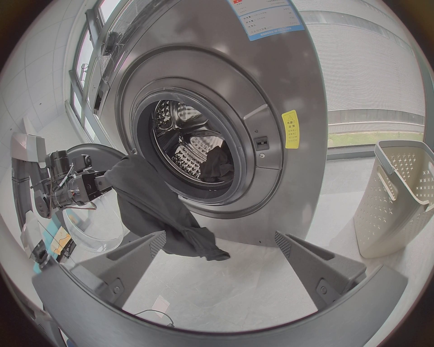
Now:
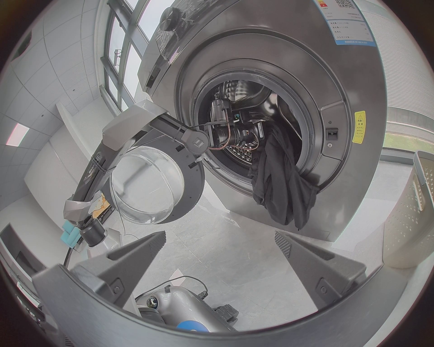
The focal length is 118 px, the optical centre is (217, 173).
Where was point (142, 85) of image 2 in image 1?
[91, 106]
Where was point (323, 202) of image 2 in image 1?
[273, 213]
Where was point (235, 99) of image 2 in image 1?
[186, 117]
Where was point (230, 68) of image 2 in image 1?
[154, 89]
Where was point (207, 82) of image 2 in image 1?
[138, 104]
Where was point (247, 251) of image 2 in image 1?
[213, 270]
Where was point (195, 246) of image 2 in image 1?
[161, 271]
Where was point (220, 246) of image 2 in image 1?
[186, 269]
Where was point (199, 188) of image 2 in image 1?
hidden
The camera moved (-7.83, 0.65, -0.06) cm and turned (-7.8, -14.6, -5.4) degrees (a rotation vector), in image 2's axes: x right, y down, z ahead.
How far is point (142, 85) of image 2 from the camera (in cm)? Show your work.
In image 1: (91, 106)
Lens distortion: too large to triangulate
Depth ≈ 31.0 cm
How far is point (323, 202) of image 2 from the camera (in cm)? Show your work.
In image 1: (273, 213)
Lens distortion: too large to triangulate
Depth ≈ 23.3 cm
